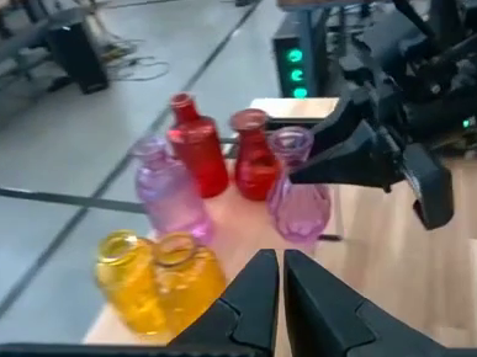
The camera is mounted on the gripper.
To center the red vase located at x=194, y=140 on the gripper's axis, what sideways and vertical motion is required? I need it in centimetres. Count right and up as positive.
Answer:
(-7.2, -3.9)
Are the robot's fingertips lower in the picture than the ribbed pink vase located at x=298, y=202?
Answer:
yes
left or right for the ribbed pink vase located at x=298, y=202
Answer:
right
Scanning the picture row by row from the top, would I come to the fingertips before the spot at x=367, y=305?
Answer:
yes
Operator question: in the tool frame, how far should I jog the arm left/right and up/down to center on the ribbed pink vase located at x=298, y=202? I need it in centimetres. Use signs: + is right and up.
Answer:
(3.5, -7.0)
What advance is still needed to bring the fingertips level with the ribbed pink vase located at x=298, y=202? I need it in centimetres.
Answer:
23.8
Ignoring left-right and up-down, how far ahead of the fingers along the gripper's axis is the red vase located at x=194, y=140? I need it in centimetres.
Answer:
35.3
